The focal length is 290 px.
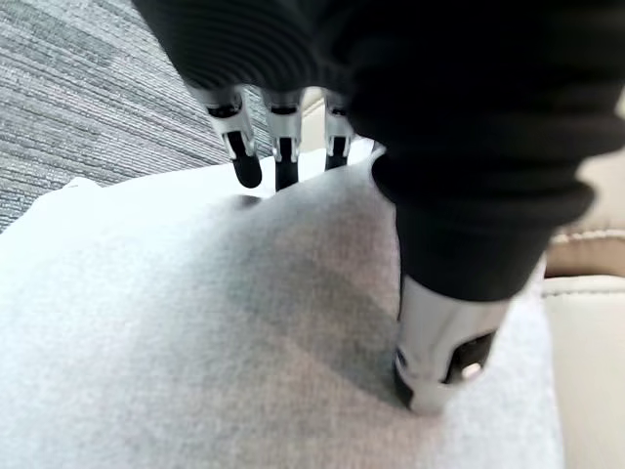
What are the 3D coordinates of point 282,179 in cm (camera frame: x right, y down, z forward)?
(-2.4, -3.8, 17.9)

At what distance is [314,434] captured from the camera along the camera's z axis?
70mm

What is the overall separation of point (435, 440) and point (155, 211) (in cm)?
13.7

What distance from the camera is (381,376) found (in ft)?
0.25

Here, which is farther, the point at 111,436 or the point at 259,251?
the point at 259,251

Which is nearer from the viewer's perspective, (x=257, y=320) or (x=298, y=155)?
(x=257, y=320)

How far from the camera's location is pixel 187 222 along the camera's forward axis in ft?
0.41

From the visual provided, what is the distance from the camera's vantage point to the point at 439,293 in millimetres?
59

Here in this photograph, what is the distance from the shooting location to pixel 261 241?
0.11 metres

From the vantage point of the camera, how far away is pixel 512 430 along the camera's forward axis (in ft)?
0.26

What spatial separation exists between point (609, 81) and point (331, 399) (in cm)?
7.8

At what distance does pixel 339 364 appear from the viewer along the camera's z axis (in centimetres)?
7.8

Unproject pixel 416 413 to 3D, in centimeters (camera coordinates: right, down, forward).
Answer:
(2.7, 4.9, 8.6)

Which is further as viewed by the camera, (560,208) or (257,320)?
(257,320)

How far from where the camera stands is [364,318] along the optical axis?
86mm

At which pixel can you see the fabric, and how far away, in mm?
(245, 331), 85 mm

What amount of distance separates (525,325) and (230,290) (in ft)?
0.33

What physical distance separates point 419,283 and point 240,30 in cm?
6.9
